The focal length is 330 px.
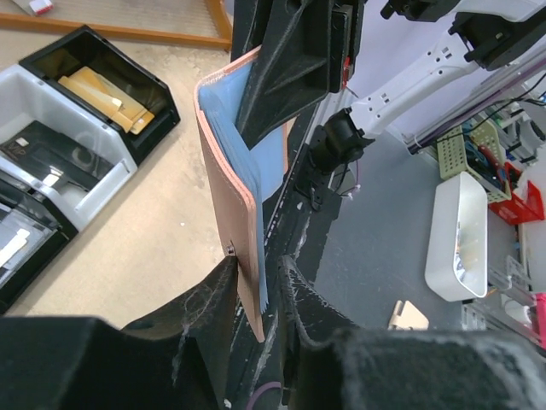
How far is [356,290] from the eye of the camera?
2.075ft

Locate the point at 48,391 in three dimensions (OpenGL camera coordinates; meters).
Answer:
(-0.020, -0.016, -0.029)

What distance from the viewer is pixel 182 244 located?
0.50m

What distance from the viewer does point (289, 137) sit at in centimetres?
71.3

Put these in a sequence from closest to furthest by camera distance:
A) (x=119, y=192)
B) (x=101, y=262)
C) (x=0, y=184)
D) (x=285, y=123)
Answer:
(x=285, y=123)
(x=0, y=184)
(x=101, y=262)
(x=119, y=192)

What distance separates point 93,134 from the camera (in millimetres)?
444

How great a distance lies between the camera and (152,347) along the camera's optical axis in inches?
1.69

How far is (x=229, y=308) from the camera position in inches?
4.50

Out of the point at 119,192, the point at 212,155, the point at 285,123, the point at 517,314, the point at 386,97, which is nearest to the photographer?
the point at 212,155

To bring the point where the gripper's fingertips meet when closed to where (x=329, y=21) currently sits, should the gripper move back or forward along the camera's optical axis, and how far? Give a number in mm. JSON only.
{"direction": "forward", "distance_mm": 34}

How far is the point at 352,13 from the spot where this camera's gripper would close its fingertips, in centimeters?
15.3

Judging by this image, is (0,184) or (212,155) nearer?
(212,155)

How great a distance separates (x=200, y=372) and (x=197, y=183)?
0.51 m

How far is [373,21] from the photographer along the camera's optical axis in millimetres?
742

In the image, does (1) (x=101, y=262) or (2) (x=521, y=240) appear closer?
(1) (x=101, y=262)

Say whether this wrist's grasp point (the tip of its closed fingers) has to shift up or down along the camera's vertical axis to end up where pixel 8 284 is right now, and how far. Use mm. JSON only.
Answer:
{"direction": "down", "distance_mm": 56}

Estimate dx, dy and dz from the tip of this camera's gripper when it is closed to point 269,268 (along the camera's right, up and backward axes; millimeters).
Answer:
(-6, -77, -412)

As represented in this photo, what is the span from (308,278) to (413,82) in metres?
0.36

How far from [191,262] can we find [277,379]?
0.22m

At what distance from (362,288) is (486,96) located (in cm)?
54.2

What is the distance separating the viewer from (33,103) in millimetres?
434

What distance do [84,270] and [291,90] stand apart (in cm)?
37.2

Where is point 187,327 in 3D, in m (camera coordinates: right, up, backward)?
(-0.019, -0.026, -0.071)

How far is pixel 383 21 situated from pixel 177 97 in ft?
1.60

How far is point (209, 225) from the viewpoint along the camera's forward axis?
1.770 ft

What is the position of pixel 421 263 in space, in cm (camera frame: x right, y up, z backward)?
(33.5, -12.8, -76.4)
